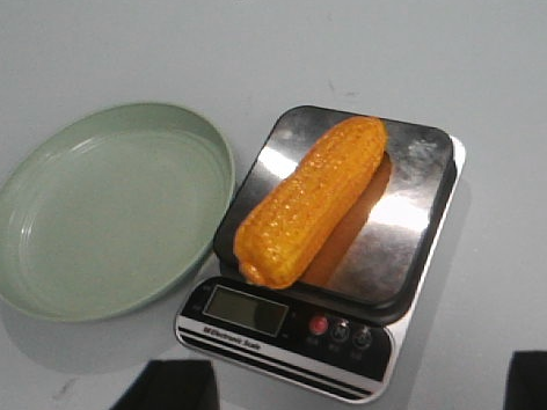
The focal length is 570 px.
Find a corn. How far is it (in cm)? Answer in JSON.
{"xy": [281, 236], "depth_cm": 32.6}
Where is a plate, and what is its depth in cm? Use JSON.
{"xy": [109, 214], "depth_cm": 44.5}
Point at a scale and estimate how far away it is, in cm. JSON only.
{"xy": [327, 335], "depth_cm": 34.5}
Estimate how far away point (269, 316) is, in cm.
35.9
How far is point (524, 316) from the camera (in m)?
0.35
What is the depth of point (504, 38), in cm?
48.2
